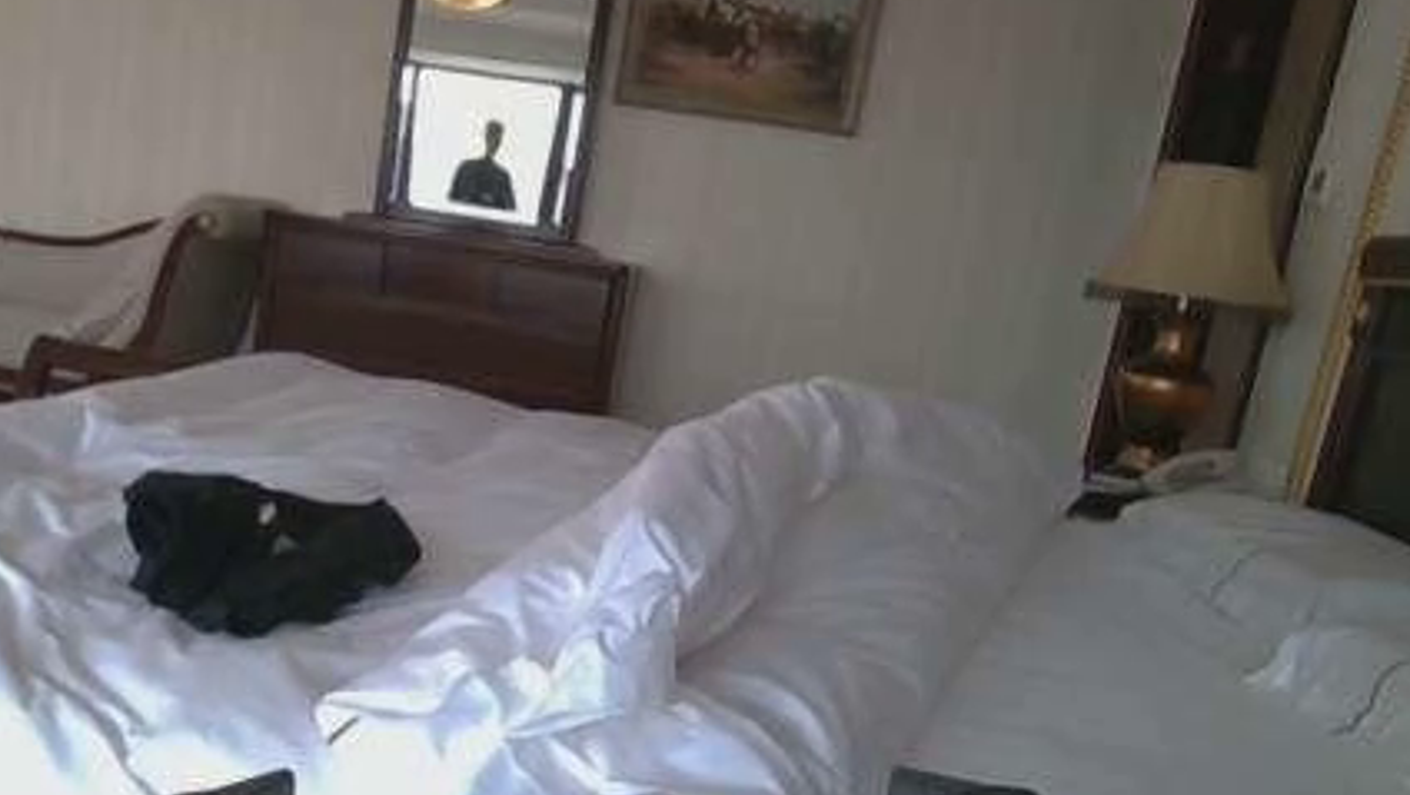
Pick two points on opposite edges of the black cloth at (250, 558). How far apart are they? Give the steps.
Actual size: about 24.3 cm
Edge pixels: (130, 540), (393, 581)
Size in pixels = sqrt((393 - 130)^2 + (581 - 540)^2) = 266 px
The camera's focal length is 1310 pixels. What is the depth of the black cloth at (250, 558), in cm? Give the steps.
Distance = focal length * actual size / size in pixels = 1310 * 24.3 / 266 = 119.7 cm
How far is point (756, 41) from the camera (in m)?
4.139
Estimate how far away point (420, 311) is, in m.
3.994
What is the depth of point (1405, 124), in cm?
252.6
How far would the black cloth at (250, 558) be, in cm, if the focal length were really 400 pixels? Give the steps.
Distance = focal length * actual size / size in pixels = 400 * 24.3 / 266 = 36.5 cm
